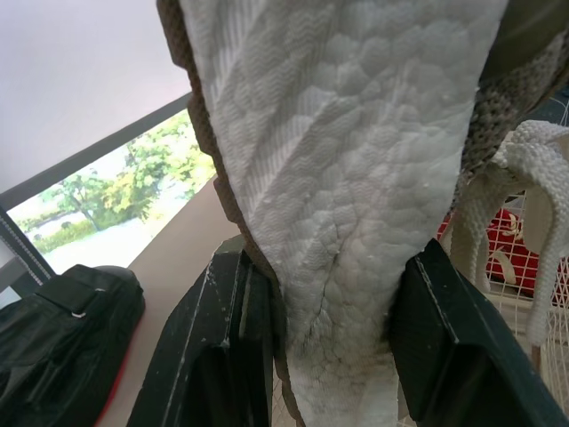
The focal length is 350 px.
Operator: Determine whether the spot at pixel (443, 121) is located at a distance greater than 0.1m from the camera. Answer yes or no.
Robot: no
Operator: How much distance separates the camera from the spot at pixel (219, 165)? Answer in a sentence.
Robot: I'd say 0.062m.
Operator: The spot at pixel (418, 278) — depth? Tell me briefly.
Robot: 0.063m.
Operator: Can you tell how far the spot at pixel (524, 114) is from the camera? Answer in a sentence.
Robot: That's 0.062m.
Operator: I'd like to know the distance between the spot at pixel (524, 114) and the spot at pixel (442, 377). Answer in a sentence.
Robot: It's about 0.048m.
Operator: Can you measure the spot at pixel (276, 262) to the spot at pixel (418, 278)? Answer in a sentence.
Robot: That's roughly 0.026m.
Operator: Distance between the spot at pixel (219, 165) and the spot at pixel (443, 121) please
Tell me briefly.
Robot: ~0.038m
